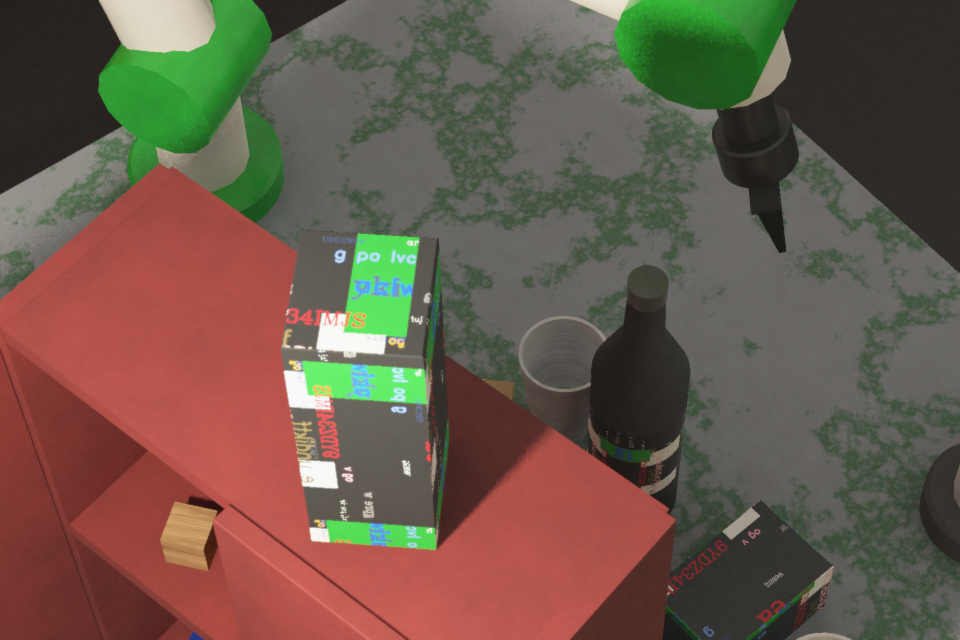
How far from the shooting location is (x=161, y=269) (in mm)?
1340

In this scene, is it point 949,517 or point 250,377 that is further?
point 949,517

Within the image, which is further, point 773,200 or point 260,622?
point 773,200

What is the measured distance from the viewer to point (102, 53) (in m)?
2.937

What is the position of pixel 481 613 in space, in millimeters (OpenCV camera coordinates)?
(1, 162, 1202)

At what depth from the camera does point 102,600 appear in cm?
161.8

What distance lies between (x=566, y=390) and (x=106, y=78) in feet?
1.555

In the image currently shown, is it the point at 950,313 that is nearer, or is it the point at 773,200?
the point at 773,200

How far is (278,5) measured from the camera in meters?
2.982

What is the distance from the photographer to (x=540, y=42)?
2107 millimetres

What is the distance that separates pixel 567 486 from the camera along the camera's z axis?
4.094 feet

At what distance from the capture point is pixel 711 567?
170.1 centimetres

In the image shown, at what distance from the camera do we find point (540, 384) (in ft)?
5.787

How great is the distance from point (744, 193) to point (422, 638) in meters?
0.898

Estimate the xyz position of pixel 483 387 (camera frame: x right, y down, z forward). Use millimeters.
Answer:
(2, 40, 1287)

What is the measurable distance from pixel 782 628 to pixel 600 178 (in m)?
0.494

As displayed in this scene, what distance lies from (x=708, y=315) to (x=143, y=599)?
0.567 meters
